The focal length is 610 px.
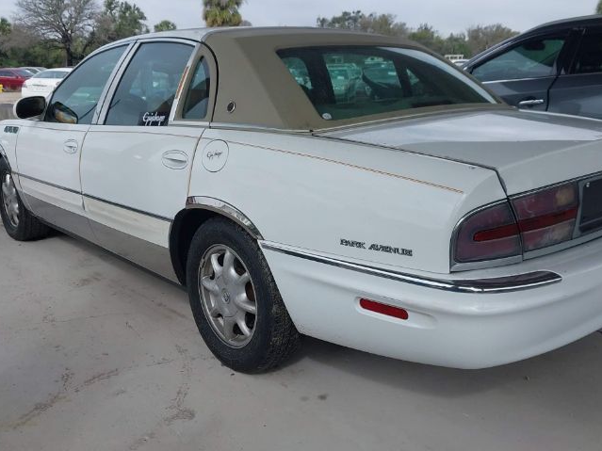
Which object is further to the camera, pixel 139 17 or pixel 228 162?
pixel 139 17

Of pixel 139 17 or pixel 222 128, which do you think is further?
pixel 139 17

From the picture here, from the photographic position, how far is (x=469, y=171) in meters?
1.89

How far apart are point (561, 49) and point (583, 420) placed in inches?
140

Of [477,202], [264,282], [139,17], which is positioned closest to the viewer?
[477,202]

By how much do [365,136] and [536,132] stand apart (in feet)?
2.29

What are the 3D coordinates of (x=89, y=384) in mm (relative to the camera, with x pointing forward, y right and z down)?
(2716, -917, 693)

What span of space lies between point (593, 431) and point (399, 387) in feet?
2.52

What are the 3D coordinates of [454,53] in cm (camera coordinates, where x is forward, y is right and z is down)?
(4187, 1083, -1216)

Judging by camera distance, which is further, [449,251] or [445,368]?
[445,368]

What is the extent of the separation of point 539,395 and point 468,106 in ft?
4.51

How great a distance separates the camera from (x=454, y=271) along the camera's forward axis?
193cm

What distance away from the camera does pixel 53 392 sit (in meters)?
2.67

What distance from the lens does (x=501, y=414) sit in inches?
93.5

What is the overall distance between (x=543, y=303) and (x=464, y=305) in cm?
27

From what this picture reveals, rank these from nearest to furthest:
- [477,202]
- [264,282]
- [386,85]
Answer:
1. [477,202]
2. [264,282]
3. [386,85]

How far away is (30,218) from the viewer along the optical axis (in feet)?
15.0

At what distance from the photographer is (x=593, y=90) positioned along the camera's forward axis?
182 inches

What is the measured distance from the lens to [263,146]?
7.85 feet

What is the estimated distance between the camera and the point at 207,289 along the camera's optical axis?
9.19 feet

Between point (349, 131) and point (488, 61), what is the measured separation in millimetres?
3514

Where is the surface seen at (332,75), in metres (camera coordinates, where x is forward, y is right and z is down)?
(2.82, 0.15, -0.70)

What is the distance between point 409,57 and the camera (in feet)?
10.3
